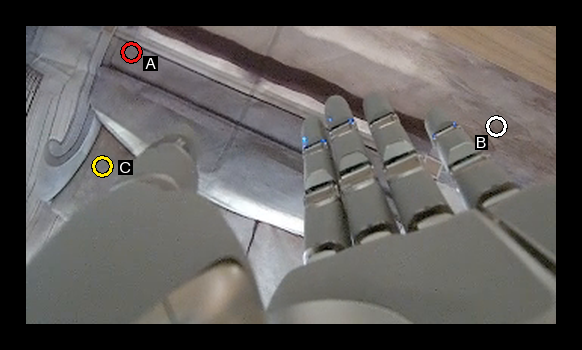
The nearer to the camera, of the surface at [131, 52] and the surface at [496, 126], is the surface at [496, 126].
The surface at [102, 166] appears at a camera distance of 25.0 inches.
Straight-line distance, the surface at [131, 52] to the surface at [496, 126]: 24.6 inches.
